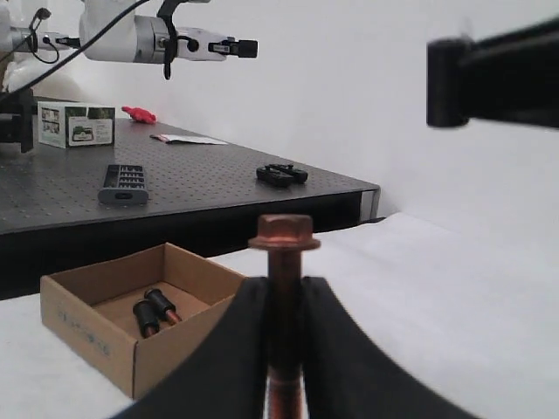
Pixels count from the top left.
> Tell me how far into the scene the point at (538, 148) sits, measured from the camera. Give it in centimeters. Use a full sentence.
The point at (538, 148) sits 74.0 centimeters from the camera.
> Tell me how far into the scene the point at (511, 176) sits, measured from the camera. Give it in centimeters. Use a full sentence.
The point at (511, 176) sits 77.6 centimeters from the camera.
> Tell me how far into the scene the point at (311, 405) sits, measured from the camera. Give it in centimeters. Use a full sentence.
The point at (311, 405) sits 9.6 centimeters from the camera.
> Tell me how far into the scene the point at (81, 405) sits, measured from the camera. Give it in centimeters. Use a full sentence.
The point at (81, 405) sits 32.4 centimeters from the camera.
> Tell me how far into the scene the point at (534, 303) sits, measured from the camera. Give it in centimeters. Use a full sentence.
The point at (534, 303) sits 59.2 centimeters from the camera.
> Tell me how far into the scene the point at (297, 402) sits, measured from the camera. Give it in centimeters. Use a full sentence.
The point at (297, 402) sits 10.8 centimeters from the camera.
